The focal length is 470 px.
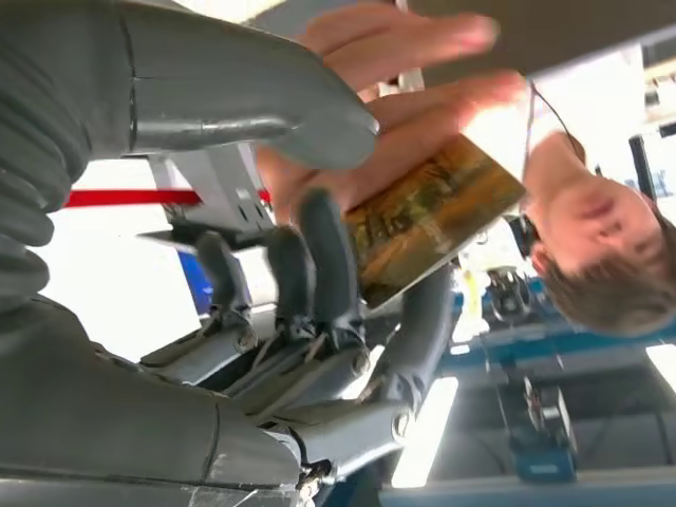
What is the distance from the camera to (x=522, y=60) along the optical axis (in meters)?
0.254

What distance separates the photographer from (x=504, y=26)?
0.849 feet

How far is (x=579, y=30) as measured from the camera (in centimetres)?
24.2

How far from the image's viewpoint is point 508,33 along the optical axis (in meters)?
0.258

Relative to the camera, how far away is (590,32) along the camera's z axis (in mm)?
239
